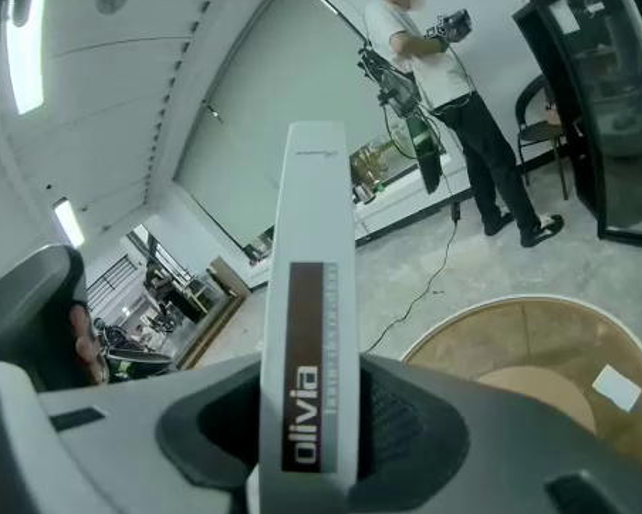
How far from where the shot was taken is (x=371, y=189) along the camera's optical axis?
211.0cm

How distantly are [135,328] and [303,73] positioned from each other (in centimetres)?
633.7

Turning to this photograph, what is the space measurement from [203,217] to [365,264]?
2965mm

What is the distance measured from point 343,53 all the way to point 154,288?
462.8 cm

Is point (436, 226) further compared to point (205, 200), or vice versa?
point (205, 200)

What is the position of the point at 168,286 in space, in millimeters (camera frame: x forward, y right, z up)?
(3631, -2949, -582)

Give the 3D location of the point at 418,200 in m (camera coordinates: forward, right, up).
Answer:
(1.782, 0.868, 0.497)

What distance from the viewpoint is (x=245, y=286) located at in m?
4.12

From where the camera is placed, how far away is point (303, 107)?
5.880ft

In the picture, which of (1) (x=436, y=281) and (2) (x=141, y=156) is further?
(2) (x=141, y=156)

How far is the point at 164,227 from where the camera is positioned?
4.04 metres

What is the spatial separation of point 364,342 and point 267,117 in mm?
2282

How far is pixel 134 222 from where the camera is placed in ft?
10.77

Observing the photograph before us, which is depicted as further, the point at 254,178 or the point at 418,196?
the point at 254,178

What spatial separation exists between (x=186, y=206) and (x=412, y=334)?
3.81 metres

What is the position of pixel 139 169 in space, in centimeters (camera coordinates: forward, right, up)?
(257.2, -279.2, 132.6)

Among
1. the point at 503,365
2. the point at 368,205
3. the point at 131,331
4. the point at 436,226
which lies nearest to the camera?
the point at 503,365

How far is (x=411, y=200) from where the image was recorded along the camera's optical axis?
1.81 meters

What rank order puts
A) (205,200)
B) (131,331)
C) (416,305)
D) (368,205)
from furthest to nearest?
(131,331), (205,200), (368,205), (416,305)

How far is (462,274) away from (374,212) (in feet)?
3.60

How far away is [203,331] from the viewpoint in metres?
3.50

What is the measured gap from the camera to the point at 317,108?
175.8 centimetres

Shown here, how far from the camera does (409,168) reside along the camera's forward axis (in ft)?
6.15
